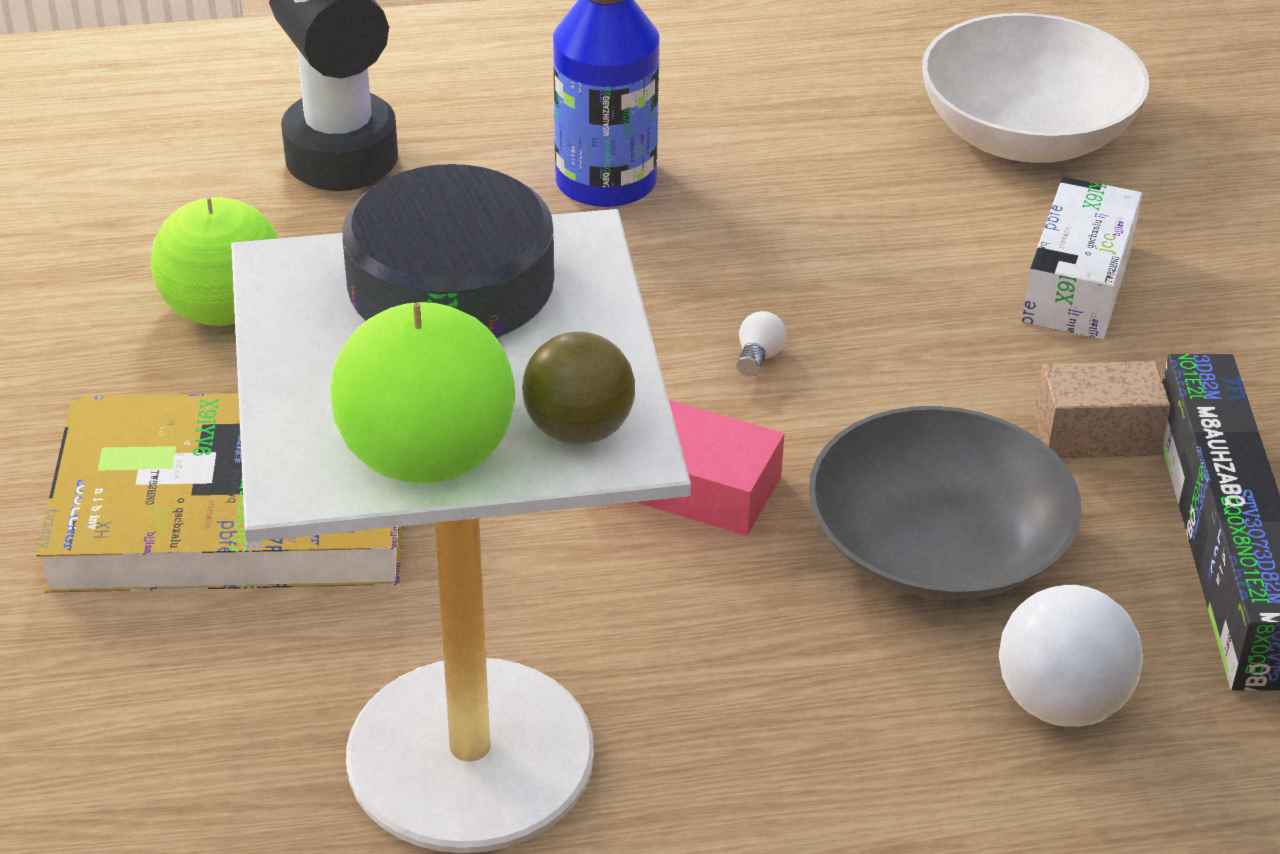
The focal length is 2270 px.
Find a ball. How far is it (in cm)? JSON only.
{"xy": [578, 388], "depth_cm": 83.3}
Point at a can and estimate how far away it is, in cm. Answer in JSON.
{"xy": [451, 245], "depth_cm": 89.8}
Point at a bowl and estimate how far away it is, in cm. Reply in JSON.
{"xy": [1034, 85], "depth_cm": 148.9}
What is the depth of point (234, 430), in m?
1.196
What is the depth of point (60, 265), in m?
1.345
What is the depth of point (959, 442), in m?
1.206
